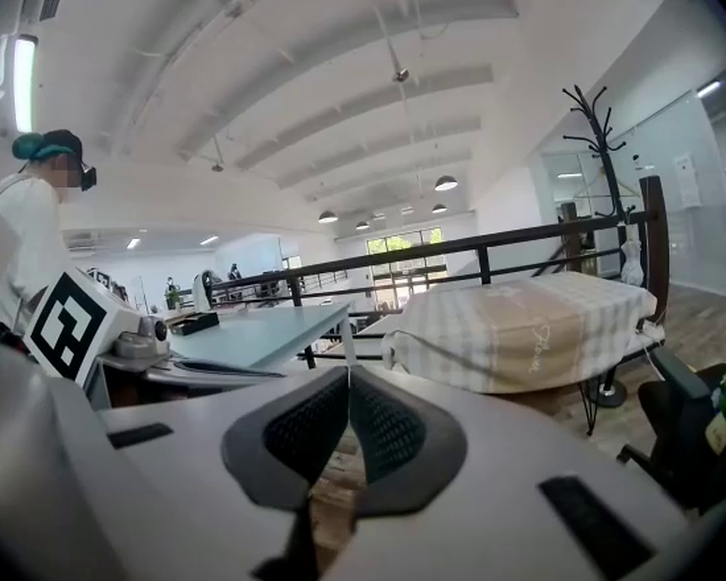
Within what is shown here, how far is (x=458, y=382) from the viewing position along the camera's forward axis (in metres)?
0.639

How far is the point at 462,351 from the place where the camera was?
23.72 inches

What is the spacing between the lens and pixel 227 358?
0.566m

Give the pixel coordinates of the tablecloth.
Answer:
(524, 324)

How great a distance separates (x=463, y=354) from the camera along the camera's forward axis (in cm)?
60.4

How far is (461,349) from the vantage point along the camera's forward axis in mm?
602

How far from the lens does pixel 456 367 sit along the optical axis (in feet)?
2.058

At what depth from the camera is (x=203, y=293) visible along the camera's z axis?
50.65 inches
